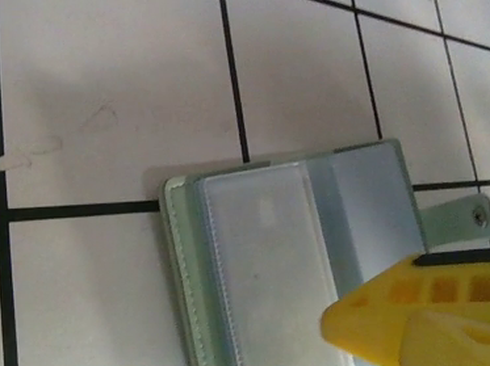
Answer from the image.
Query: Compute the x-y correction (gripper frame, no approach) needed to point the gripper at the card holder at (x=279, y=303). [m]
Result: Right by 0.035 metres, then down by 0.063 metres.
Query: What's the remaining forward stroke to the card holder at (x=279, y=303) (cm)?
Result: 7.5 centimetres.
